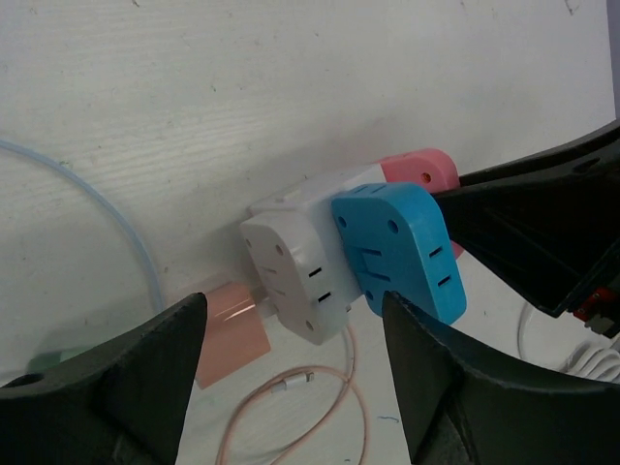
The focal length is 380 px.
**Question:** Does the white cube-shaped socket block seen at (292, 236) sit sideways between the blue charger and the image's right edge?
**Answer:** No.

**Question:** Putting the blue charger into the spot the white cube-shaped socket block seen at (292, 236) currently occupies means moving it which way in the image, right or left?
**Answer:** Left.

